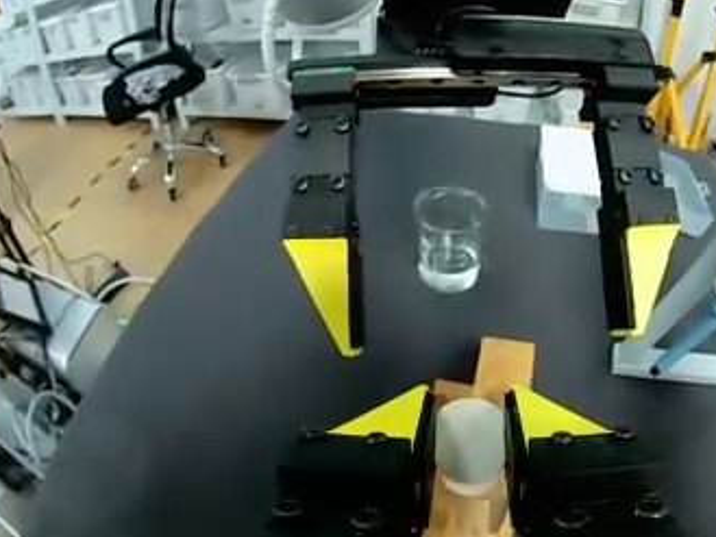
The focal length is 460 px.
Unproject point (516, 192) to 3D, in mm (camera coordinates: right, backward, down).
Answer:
(192, -530, -93)

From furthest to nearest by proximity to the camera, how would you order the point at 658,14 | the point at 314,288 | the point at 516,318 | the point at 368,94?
the point at 658,14 → the point at 516,318 → the point at 368,94 → the point at 314,288

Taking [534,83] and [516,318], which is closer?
[534,83]

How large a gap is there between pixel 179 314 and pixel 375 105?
360mm

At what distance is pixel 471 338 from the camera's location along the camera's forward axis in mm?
396

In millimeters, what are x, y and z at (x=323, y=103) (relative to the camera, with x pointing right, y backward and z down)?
(-14, -153, -56)

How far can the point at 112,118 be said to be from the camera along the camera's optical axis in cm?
166.5

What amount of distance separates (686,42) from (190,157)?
2.52 m

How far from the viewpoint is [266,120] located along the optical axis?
7.708 feet

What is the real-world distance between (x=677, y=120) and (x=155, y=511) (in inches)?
73.90

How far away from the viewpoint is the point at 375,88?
0.16m

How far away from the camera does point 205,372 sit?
403mm

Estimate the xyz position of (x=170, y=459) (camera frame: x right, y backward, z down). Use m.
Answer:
(-0.166, -0.343, 0.160)

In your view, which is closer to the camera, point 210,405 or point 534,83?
point 534,83

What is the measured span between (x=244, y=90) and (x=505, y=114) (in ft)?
4.04

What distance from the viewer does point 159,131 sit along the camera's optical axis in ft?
7.93

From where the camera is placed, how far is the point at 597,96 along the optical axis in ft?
0.45

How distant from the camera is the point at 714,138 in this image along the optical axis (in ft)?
5.91

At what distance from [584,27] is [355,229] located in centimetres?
10.7

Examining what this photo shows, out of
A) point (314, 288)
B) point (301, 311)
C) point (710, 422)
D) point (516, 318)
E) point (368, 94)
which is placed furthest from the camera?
point (301, 311)

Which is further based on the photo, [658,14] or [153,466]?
[658,14]

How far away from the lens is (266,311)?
44.5 centimetres

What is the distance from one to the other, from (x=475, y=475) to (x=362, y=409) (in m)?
0.28
